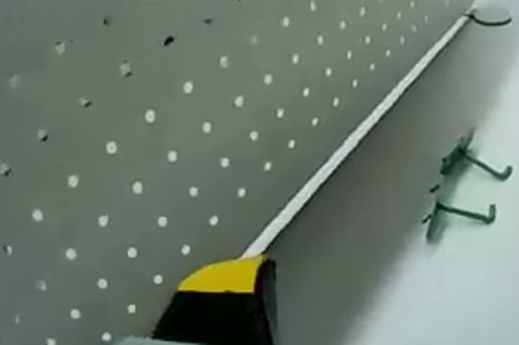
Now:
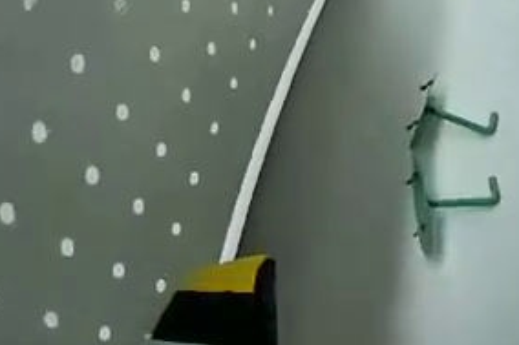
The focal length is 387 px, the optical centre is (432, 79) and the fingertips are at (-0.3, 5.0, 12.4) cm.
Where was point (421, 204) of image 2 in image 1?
[434, 205]
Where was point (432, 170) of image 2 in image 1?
[450, 189]
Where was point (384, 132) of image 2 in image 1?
[426, 161]
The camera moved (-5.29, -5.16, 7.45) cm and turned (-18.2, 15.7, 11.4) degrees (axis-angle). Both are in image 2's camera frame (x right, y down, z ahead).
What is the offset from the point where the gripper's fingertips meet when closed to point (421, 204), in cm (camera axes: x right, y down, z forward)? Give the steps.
Match in image 1: (434, 205)
Lens distortion: small
With the camera's turn undone = (434, 205) rotated by (18.2, -15.7, -11.4) degrees = (341, 87)
Disparity in y = 87 - 204 = -117 px
Pixels from centre = 87 - 79 = 8 px
Depth = (focal length * move down - pixels from centre * move ahead) / disparity = (387 * (-5.16) - 8 * 7.45) / (-117) = (-1996.92 - 59.6) / (-117) = -2056.52 / (-117) = 17.6 cm
Right of the camera ≈ -0.5 cm
Down from the camera ≈ 5.9 cm
From the fingertips = (right, down, depth) - fingertips = (-0.5, 5.9, 17.6) - (-0.3, 5.0, 12.4) = (-0.2, 0.9, 5.2) cm
Between the fingers? no
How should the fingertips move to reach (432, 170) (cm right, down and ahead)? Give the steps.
Match in image 1: (450, 189)
Lens distortion: small
With the camera's turn undone = (450, 189) rotated by (18.2, -15.7, -11.4) degrees = (353, 69)
Disparity in y = 69 - 170 = -101 px
Pixels from centre = 69 - 79 = -10 px
Depth = (focal length * move down - pixels from centre * move ahead) / disparity = (387 * (-5.16) - (-10) * 7.45) / (-101) = (-1996.92 - (-74.5)) / (-101) = -1922.42 / (-101) = 19.0 cm
Right of the camera = (x - centre x) * depth / focal length = (432 - 432) * 19.0 / 387 = 0.0 cm
Down from the camera = (y - centre y) * depth / focal length = (170 - 79) * 19.0 / 387 = 4.5 cm
From the fingertips = (right, down, depth) - fingertips = (0.0, 4.5, 19.0) - (-0.3, 5.0, 12.4) = (0.3, -0.5, 6.6) cm
Between the fingers? no
